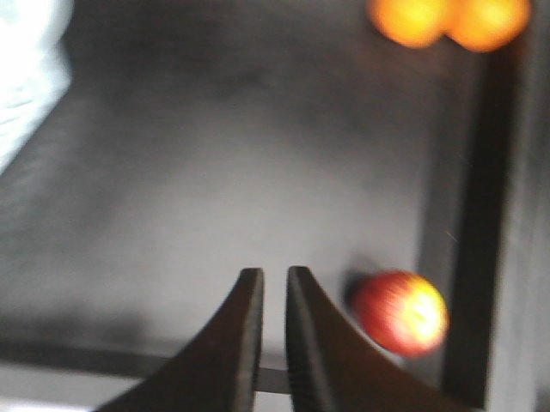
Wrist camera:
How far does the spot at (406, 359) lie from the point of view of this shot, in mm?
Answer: 443
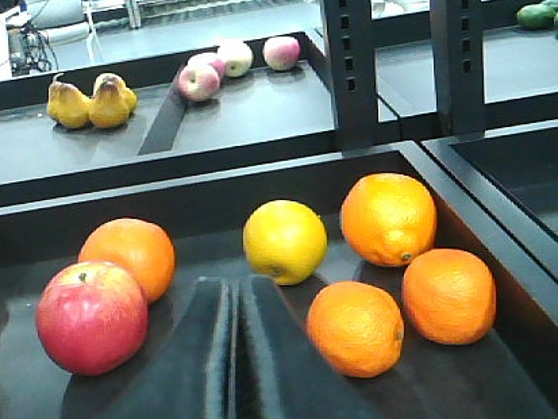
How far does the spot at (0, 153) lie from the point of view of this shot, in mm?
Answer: 1174
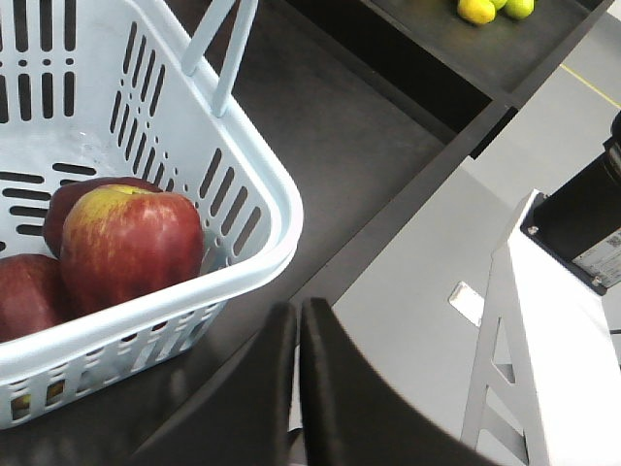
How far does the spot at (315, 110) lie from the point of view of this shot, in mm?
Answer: 613
